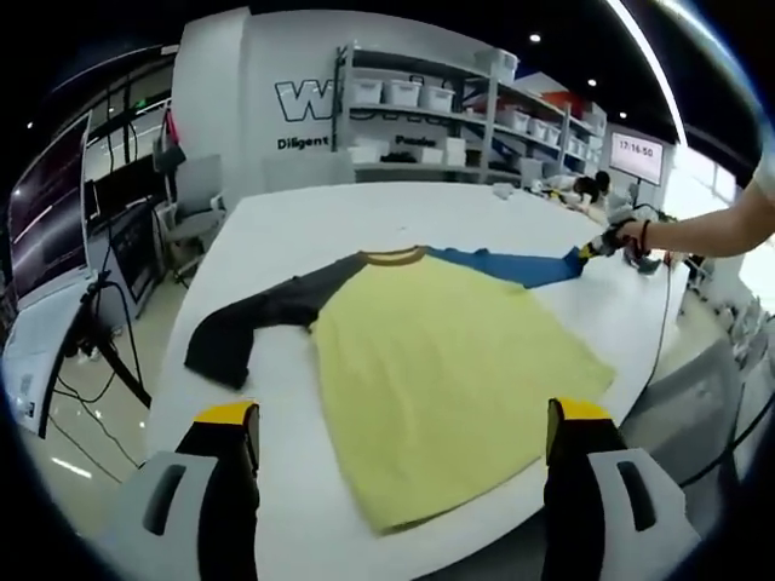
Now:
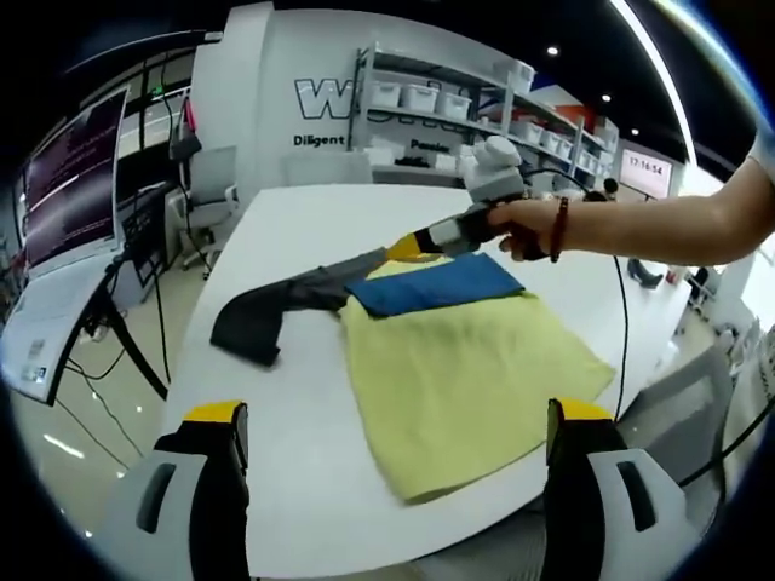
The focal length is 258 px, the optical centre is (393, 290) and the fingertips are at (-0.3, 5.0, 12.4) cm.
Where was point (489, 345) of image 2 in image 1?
[476, 353]
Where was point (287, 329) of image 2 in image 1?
[257, 348]
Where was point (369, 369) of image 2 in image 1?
[342, 388]
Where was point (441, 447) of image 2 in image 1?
[420, 471]
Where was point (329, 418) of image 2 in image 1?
[299, 443]
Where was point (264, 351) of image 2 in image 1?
[235, 373]
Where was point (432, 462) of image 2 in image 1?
[411, 489]
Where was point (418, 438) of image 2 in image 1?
[395, 463]
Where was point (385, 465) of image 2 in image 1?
[358, 493]
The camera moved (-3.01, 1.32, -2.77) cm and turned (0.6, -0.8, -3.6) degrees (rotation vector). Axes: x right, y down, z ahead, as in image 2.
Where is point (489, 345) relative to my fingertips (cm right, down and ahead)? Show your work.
Same point in image 1: (476, 353)
Lens distortion: small
Without the rotation = (476, 353) rotated by (-0.6, 0.8, 3.6) degrees = (476, 361)
Parallax in y = 361 - 345 = 16 px
Pixels from centre = 361 - 290 = 71 px
Depth = (focal length * move down - pixels from centre * move ahead) / parallax = (258 * 1.32 - 71 * (-2.77)) / 16 = (340.56 - (-196.67)) / 16 = 537.23 / 16 = 33.6 cm
Right of the camera ~ 13.5 cm
Down from the camera ~ 7.7 cm
From the fingertips = (right, down, depth) - fingertips = (13.5, 7.7, 33.6) - (-0.3, 5.0, 12.4) = (13.8, 2.7, 21.2) cm
Between the fingers? no
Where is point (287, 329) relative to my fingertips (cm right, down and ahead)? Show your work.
Same point in image 1: (257, 348)
Lens distortion: too large to triangulate
Estimated depth ~ 31.7 cm
Right of the camera ~ -14.0 cm
Down from the camera ~ 5.1 cm
From the fingertips = (right, down, depth) - fingertips = (-14.0, 5.1, 31.7) - (-0.3, 5.0, 12.4) = (-13.7, 0.1, 19.3) cm
Between the fingers? no
